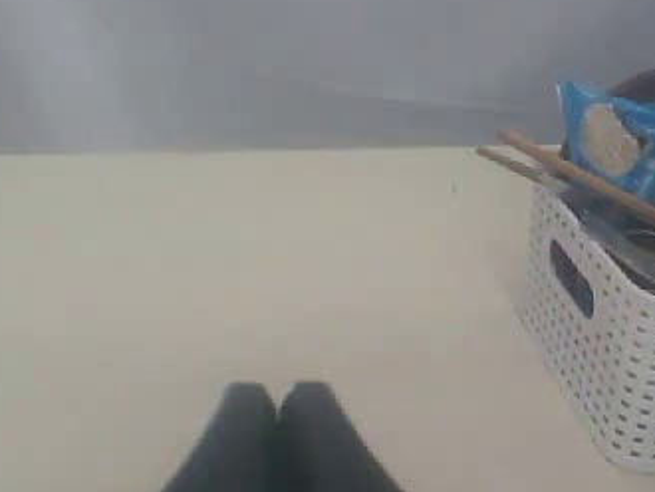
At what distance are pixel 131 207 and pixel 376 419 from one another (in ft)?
0.807

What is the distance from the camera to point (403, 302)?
1.769 feet

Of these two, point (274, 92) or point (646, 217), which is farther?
point (274, 92)

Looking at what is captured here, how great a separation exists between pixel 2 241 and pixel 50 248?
0.031m

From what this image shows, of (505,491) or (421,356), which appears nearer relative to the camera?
(505,491)

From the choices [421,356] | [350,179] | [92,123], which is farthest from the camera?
[92,123]

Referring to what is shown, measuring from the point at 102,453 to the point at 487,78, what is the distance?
0.555 m

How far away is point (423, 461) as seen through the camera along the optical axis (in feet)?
1.411

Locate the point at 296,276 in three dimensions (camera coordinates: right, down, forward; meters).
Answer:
(-0.018, 0.018, 0.557)

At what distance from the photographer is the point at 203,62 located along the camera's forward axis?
82.1cm

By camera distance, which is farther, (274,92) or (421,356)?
(274,92)

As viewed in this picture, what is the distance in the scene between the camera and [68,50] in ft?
2.612

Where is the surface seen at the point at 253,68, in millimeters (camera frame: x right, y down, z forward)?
(-64, -153, 832)

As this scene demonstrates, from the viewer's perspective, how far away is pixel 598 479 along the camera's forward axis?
42.8cm

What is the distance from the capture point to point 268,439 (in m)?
0.101

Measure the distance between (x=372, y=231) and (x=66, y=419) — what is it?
0.238 metres

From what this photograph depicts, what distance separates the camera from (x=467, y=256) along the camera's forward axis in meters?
0.589

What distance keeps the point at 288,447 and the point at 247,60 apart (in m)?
0.753

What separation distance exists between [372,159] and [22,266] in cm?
26.4

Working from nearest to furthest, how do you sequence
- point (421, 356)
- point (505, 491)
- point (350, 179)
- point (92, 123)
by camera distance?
point (505, 491), point (421, 356), point (350, 179), point (92, 123)

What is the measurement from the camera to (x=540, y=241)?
494 mm

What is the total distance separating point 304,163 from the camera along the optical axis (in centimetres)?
68.7

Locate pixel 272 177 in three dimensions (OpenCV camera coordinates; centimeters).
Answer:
(-3.7, -4.7, 66.5)
